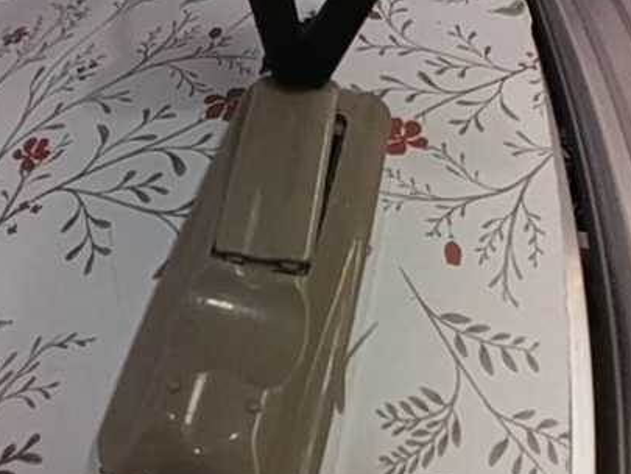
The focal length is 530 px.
The distance separating the surface at (402, 317) and the surface at (312, 314) is roughly 34 mm.
Measured from the camera, the surface at (212, 86) is 192 mm away.
In the depth comparison of the surface at (116, 91) and the surface at (267, 21), the closer one is the surface at (267, 21).
